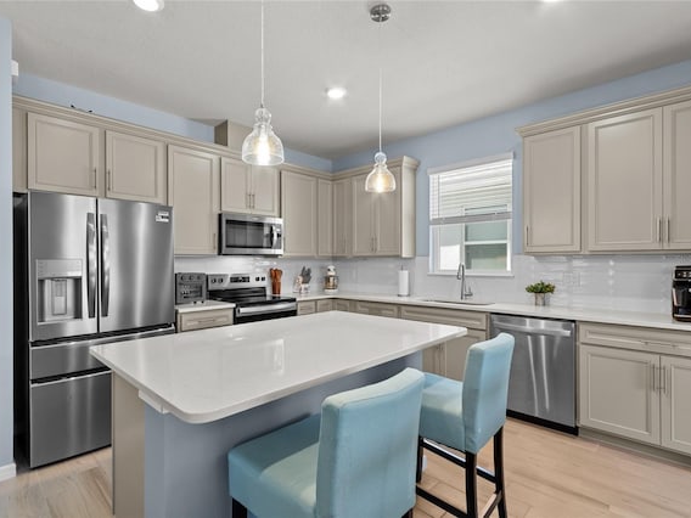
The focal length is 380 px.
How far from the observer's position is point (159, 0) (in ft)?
6.62

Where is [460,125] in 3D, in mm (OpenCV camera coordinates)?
(1211, -1411, 4049)

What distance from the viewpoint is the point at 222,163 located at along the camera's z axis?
374 centimetres

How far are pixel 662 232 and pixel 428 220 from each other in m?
2.06

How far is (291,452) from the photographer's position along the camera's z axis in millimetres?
1274

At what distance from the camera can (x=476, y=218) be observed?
13.0 ft

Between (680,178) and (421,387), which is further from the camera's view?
(680,178)

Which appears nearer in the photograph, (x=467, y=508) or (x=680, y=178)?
(x=467, y=508)

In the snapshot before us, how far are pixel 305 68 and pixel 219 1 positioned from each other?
33.0 inches

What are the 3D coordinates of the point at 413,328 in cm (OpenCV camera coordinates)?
(37, 39, 212)

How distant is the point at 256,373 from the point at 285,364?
15cm

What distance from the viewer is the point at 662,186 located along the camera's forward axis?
2.71 metres

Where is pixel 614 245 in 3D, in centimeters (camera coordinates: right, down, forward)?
(201, -10, 290)

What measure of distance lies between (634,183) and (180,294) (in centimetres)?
371

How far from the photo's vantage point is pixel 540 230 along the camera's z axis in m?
3.27

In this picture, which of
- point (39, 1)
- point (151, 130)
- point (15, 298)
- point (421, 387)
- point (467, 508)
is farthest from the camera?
point (151, 130)

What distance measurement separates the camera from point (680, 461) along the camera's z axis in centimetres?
250

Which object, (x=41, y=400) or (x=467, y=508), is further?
(x=41, y=400)

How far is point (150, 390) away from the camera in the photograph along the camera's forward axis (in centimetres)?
108

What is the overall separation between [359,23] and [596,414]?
307 cm

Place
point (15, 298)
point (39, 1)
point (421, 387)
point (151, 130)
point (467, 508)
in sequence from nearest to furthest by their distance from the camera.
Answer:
point (421, 387)
point (467, 508)
point (39, 1)
point (15, 298)
point (151, 130)

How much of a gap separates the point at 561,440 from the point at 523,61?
108 inches

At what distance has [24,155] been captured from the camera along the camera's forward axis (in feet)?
8.37
